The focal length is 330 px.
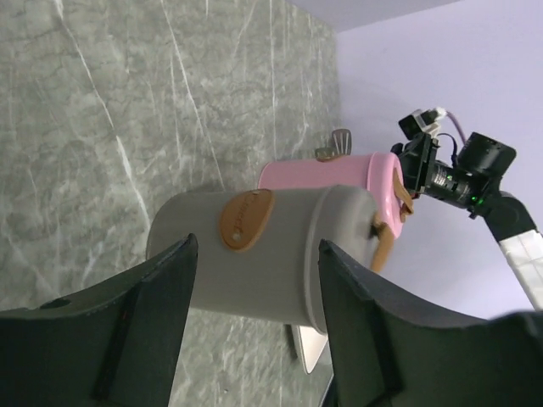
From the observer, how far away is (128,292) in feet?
0.28

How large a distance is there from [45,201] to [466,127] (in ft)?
2.64

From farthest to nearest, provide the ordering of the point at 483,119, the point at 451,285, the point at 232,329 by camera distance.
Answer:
1. the point at 451,285
2. the point at 483,119
3. the point at 232,329

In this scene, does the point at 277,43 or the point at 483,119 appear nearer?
the point at 277,43

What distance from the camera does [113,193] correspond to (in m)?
0.24

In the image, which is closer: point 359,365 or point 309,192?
point 359,365

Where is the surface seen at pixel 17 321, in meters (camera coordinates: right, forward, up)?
(-0.036, 0.046, -0.016)

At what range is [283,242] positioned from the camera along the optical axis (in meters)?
0.21

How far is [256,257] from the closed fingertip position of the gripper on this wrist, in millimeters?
73

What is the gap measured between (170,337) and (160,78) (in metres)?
0.24

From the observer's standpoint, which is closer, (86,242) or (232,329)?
(86,242)

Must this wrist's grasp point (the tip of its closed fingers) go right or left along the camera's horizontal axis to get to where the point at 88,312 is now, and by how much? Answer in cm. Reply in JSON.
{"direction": "left", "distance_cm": 3.1}

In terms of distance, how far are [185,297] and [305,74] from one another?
537 millimetres

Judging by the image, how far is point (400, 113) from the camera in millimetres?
784

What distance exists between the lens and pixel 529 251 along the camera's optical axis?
0.50 metres

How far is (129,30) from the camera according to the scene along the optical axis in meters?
0.25

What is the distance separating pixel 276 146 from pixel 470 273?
0.66 m

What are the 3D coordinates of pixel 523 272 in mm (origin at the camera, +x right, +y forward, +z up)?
(392, 509, -104)

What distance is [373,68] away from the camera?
0.78 meters

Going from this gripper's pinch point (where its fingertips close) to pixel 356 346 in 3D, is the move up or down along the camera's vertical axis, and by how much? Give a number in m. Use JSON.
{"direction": "down", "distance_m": 0.017}

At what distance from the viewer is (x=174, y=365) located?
0.12 metres

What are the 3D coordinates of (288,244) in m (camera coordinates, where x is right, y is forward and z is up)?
(0.012, 0.212, -0.025)

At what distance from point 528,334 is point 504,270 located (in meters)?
0.94

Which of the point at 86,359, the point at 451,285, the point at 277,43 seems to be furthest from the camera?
the point at 451,285

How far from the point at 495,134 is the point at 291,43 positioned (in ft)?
1.66

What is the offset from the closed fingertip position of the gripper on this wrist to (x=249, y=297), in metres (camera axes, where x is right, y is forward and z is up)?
(-0.009, 0.078, -0.045)

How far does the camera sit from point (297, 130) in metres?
0.55
